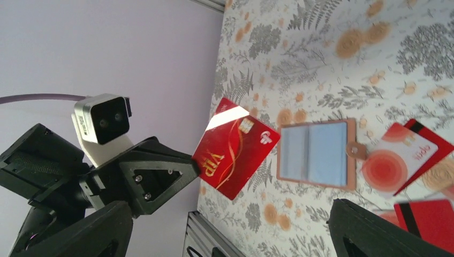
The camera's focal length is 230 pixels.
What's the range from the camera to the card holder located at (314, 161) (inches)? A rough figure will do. 15 inches
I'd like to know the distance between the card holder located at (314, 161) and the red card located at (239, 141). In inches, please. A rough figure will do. 9 inches
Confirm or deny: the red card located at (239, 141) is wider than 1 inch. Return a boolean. true
